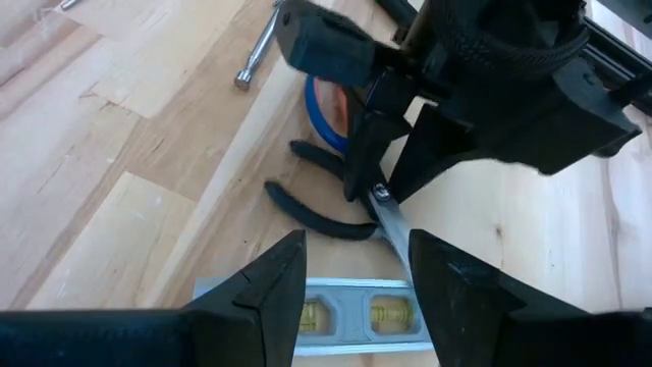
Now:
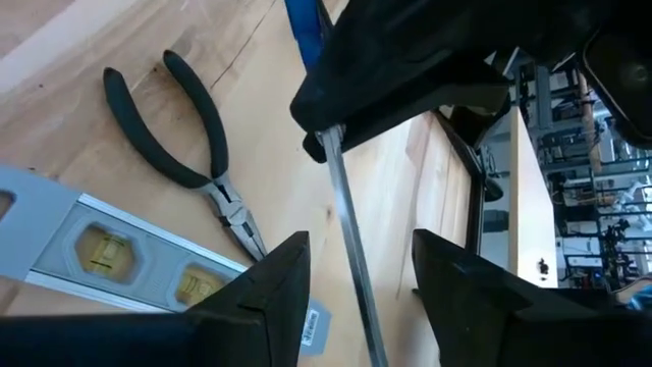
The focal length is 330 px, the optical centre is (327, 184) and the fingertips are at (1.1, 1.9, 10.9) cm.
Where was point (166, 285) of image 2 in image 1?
[361, 323]
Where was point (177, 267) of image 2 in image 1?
[364, 304]
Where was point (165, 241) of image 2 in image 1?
[346, 287]
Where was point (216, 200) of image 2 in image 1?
[388, 239]
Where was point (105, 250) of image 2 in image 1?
[305, 312]
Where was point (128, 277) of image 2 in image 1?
[331, 327]
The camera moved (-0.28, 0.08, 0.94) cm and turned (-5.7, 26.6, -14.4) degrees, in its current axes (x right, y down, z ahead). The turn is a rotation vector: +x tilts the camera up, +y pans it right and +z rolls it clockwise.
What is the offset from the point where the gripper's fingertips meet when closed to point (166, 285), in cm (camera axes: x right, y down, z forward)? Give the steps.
Same point in image 1: (361, 323)
Lens distortion: small
Without the rotation = (361, 323) rotated by (5.7, -26.6, 14.4) degrees = (171, 280)
Shift in x = 171 - 166 = 5 px, too small to triangulate
Depth: about 16.6 cm
Right of the camera = (x - centre x) * depth / focal length = (166 - 327) * 16.6 / 330 = -8.1 cm
Down from the camera = (y - centre y) * depth / focal length = (285 - 184) * 16.6 / 330 = 5.1 cm
From the fingertips = (right, down, depth) - fingertips = (-8.1, 5.1, 16.6) - (1.1, 1.9, 10.9) = (-9.2, 3.2, 5.7) cm
If I closed now, would that point be between the fingertips? no
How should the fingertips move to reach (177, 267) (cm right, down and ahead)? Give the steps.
Same point in image 1: (364, 304)
Lens distortion: small
Without the rotation = (364, 304) rotated by (5.7, -26.6, 14.4) degrees = (179, 261)
Shift in y = 261 - 267 = -6 px, too small to triangulate
Depth: about 17.1 cm
Right of the camera = (x - centre x) * depth / focal length = (177 - 327) * 17.1 / 330 = -7.8 cm
Down from the camera = (y - centre y) * depth / focal length = (267 - 184) * 17.1 / 330 = 4.3 cm
From the fingertips = (right, down, depth) - fingertips = (-7.8, 4.3, 17.1) - (1.1, 1.9, 10.9) = (-8.9, 2.4, 6.2) cm
If I closed now, would that point be between the fingertips? no
